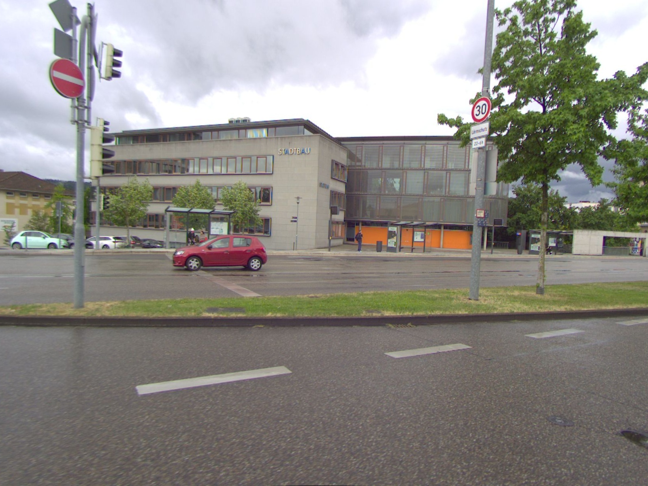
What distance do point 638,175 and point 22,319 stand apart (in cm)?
1824

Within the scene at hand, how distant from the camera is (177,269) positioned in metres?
15.9

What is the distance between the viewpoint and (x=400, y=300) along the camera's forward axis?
8965 millimetres

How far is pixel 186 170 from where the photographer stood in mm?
46928

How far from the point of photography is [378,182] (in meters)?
52.8

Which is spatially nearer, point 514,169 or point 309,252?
point 514,169

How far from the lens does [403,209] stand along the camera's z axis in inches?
2036

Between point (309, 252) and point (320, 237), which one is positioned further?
point (320, 237)

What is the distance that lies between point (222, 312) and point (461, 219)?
4804 cm

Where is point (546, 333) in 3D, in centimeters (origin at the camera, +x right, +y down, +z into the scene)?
(376, 147, 674)

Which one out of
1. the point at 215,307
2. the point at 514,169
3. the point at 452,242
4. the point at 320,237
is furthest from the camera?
the point at 452,242

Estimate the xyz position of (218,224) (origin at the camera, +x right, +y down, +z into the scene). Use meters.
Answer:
(-7.75, -1.28, 29.31)

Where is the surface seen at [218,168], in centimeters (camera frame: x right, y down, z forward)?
(-1192, -812, 4505)

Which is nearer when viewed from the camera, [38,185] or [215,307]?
[215,307]

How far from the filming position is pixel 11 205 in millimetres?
64826

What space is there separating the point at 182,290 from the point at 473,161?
805 cm

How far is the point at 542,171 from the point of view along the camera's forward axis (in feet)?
35.9

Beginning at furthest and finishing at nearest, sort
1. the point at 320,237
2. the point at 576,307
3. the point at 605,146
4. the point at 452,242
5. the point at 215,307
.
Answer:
the point at 452,242
the point at 320,237
the point at 605,146
the point at 576,307
the point at 215,307

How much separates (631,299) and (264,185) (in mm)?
36609

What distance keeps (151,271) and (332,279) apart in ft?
21.8

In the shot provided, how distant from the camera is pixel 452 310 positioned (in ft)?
26.2

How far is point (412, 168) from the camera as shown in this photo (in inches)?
2021

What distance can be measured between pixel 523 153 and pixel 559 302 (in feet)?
14.8
